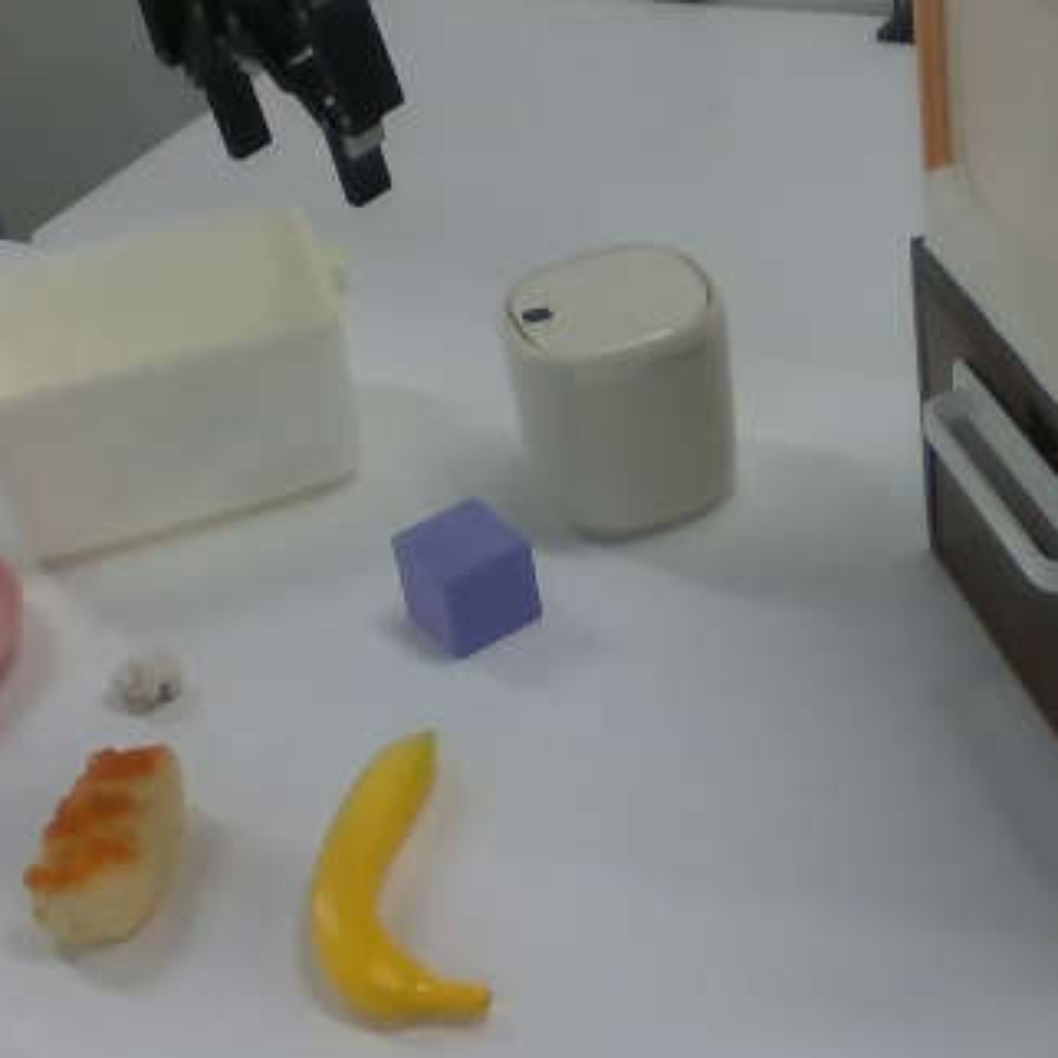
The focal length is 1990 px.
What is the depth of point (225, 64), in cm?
91.2
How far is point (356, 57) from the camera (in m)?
0.818
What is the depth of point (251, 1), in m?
0.833
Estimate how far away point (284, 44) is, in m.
0.841
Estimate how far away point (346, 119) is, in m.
0.829
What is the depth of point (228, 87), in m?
0.916
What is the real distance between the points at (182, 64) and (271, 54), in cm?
10.0
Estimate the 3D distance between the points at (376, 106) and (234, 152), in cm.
12.6
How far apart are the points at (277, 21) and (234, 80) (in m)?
0.096
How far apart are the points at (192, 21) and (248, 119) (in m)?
0.074
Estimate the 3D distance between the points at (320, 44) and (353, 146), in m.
0.054
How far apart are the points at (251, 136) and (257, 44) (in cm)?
10.0
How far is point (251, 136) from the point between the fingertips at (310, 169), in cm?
4.4
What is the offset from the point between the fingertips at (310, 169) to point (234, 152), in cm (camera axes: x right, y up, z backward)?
-3.8, 1.1, -2.1
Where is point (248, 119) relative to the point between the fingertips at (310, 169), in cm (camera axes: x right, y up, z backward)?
-3.2, 2.6, -2.0
